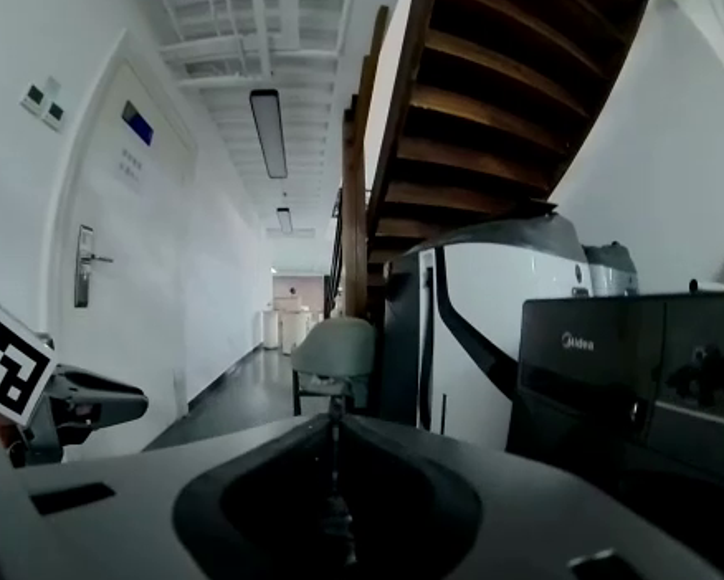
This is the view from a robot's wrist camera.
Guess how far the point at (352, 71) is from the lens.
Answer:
134.8 centimeters
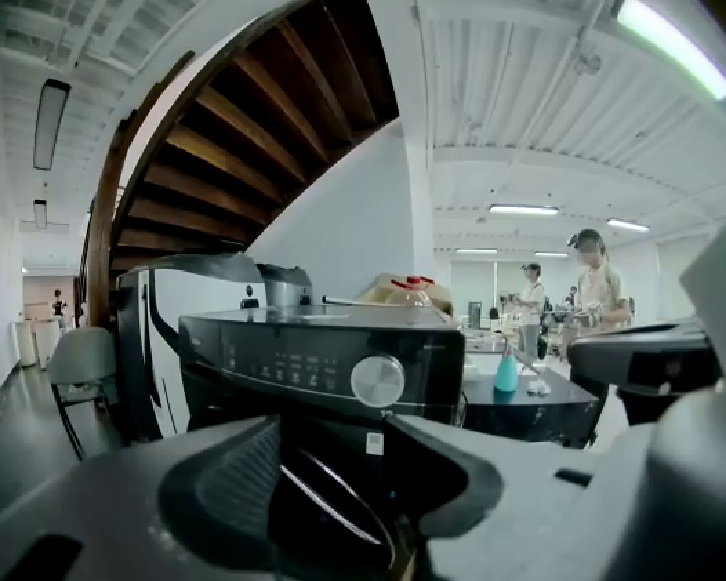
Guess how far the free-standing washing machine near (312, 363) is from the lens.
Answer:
26.5 centimeters
